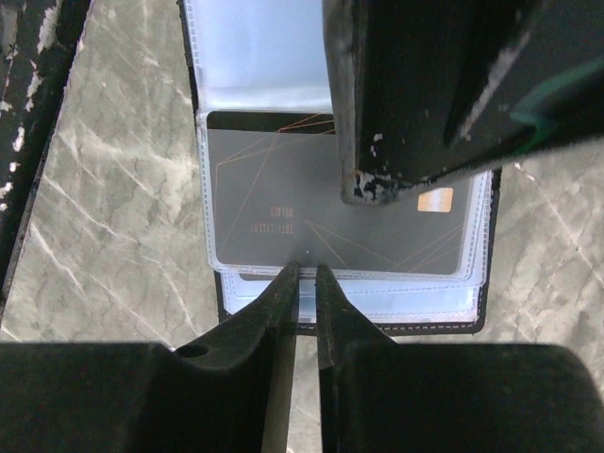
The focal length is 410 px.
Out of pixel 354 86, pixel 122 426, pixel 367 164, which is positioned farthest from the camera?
pixel 367 164

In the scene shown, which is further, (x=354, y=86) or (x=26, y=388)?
(x=354, y=86)

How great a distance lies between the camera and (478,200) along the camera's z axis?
13.3 centimetres

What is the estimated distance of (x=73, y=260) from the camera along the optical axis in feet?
0.546

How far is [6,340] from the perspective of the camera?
18.3cm

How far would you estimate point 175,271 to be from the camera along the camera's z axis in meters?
0.164

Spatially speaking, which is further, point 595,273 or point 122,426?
point 595,273

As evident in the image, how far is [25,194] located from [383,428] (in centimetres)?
17.3

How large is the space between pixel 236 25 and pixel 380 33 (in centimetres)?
7.7

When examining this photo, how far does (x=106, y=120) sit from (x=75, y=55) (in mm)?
22

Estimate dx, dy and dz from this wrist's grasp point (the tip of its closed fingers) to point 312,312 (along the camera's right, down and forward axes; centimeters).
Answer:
(0.3, 1.5, 0.6)

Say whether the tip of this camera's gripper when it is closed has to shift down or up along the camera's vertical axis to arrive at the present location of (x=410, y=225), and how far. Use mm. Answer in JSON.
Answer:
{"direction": "up", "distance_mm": 18}

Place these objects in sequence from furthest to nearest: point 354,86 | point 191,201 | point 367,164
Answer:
point 191,201
point 367,164
point 354,86

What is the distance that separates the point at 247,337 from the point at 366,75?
0.056m

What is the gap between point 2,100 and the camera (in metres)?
0.146

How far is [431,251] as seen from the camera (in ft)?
0.459

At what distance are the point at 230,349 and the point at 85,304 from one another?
12.5 centimetres

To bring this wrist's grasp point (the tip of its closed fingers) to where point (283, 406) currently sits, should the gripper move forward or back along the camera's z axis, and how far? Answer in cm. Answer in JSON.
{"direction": "back", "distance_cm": 5.2}

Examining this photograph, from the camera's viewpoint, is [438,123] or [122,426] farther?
[438,123]

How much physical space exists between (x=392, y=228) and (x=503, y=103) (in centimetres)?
7.5

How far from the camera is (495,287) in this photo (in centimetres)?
15.5

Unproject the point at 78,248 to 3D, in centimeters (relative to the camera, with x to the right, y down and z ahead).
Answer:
(-8.7, 0.9, 16.4)

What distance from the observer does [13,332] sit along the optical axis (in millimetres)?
181

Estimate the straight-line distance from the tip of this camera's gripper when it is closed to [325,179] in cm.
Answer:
3.7

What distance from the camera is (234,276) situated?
6.22 inches

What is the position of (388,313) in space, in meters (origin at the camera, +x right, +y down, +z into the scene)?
(0.033, 0.033, 0.154)

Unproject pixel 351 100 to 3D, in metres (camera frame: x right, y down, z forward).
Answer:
(0.009, -0.024, 0.077)
